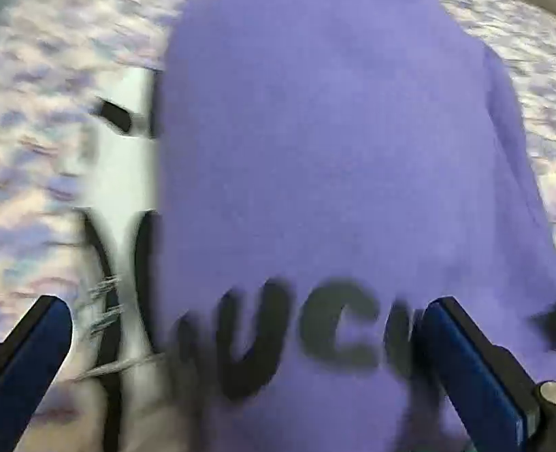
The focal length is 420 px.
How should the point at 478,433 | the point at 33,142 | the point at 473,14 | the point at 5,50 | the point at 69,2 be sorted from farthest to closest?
the point at 473,14
the point at 69,2
the point at 5,50
the point at 33,142
the point at 478,433

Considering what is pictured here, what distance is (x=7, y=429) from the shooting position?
0.07m

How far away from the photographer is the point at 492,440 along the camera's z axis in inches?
2.89

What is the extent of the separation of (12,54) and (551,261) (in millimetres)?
635

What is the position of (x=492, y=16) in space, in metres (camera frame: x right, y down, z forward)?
(0.498, -0.453, 0.770)

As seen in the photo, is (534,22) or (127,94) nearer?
(127,94)

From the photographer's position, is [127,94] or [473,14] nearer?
[127,94]

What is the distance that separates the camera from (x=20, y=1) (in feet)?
1.82

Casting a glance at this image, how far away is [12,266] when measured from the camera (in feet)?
0.99

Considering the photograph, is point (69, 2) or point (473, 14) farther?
point (473, 14)

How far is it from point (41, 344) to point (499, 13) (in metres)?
1.05

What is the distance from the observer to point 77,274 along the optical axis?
31.2 cm

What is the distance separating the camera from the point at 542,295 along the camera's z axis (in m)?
0.16

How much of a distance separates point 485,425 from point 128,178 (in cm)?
14.7

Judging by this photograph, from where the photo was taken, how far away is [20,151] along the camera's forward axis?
372mm

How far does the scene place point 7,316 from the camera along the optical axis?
277mm

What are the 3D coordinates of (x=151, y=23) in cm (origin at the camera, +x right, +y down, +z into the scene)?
(-18.6, -29.9, 54.9)

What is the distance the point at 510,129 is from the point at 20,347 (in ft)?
0.76

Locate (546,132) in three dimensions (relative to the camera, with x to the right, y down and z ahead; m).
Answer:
(0.417, -0.130, 0.536)

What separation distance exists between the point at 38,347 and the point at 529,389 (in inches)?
4.57

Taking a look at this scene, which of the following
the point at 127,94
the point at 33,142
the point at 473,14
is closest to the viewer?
the point at 127,94

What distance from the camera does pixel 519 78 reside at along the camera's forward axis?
625 millimetres

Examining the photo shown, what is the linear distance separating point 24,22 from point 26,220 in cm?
40.6
